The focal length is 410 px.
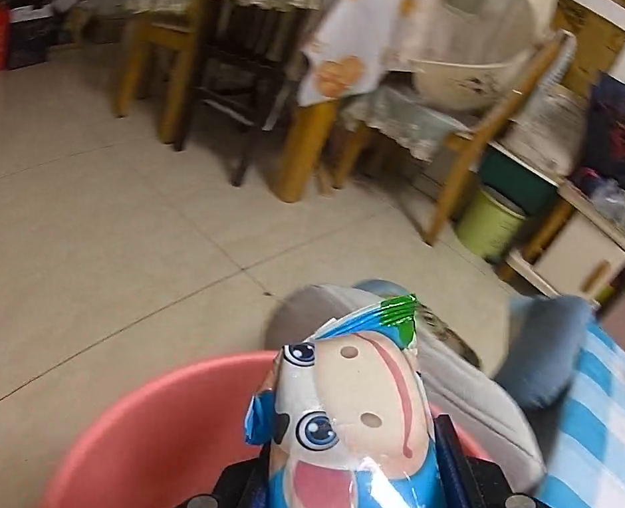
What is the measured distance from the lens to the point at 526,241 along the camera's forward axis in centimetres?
138.5

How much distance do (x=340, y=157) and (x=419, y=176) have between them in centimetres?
45.7

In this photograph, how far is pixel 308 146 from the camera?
1.237 meters

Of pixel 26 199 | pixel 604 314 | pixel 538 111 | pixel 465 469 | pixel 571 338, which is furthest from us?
pixel 538 111

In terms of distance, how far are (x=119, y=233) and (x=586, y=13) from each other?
5.948 feet

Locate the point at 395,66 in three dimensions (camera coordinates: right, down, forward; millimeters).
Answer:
(214, -539, 1050)

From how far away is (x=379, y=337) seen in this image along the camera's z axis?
11.0cm

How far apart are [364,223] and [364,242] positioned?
0.381ft

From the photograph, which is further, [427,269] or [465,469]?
[427,269]

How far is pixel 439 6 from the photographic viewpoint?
0.918 metres

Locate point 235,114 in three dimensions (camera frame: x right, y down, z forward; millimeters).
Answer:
(-269, -481, 1320)

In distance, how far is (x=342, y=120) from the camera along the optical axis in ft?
4.522

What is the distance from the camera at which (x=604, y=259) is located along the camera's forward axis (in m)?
1.130

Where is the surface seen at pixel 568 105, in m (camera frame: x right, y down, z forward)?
(0.922, -0.606, 1.241)

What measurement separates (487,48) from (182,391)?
134.3 centimetres

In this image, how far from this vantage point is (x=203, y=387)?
16.6 cm

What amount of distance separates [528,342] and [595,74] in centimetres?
129.7

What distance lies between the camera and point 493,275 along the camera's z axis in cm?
143.4

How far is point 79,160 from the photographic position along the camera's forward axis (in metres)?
1.213

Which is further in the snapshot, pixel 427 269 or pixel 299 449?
pixel 427 269

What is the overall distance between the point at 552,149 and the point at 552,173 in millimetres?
105

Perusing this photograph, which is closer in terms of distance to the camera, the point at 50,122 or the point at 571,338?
the point at 571,338

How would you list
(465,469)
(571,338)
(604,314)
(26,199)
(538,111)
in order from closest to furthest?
(465,469), (571,338), (26,199), (604,314), (538,111)
